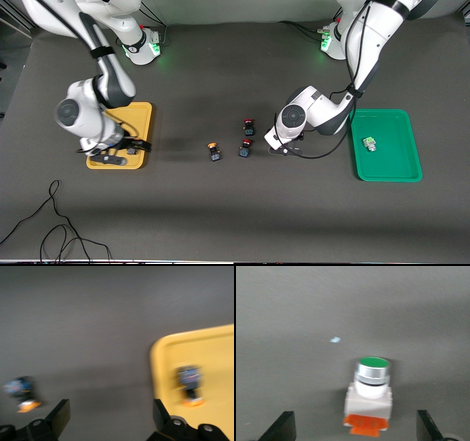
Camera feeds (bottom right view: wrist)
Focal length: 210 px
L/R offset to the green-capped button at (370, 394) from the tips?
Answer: 1.1 centimeters to the right
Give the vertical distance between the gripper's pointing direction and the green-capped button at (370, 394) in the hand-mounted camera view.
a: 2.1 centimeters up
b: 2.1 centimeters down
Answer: a
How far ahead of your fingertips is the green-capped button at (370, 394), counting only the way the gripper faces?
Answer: 0.9 centimeters
